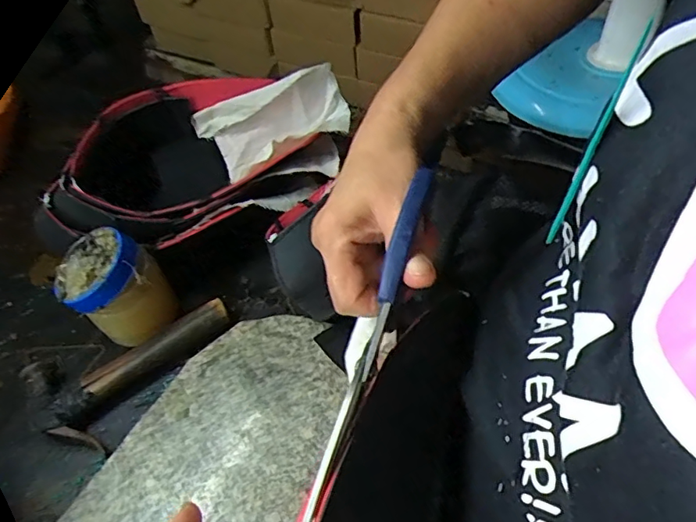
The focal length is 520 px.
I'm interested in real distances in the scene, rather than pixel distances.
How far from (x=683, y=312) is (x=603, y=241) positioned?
41 millimetres

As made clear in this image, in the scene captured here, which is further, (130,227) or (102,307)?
(130,227)

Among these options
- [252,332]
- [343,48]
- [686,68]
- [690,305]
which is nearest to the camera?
[690,305]

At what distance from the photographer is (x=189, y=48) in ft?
4.659

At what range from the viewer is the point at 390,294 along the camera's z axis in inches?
9.96

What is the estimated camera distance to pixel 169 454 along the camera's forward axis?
0.418 meters

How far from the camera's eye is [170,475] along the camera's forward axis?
0.408 m

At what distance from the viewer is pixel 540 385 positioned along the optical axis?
0.789 feet

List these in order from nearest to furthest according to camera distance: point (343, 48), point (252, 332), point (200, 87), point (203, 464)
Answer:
point (203, 464) < point (252, 332) < point (200, 87) < point (343, 48)

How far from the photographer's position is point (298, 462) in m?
0.404

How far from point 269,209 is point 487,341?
310 millimetres

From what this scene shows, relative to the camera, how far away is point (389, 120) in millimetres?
298

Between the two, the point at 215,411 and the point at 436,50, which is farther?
the point at 215,411

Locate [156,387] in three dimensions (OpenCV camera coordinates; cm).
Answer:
(-17.7, 11.7, 47.9)

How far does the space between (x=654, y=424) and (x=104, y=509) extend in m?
0.395

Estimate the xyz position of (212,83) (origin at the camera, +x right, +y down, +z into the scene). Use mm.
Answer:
(-143, -187, 547)

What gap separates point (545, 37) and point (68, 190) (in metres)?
0.444

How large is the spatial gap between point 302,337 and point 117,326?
166mm

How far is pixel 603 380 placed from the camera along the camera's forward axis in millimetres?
190

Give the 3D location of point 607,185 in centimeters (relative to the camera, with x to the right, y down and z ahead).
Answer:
(10.2, -3.0, 20.4)

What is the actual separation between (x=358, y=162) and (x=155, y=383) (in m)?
0.311

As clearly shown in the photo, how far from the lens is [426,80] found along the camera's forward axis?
0.299m

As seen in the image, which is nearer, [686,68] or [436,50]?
[686,68]
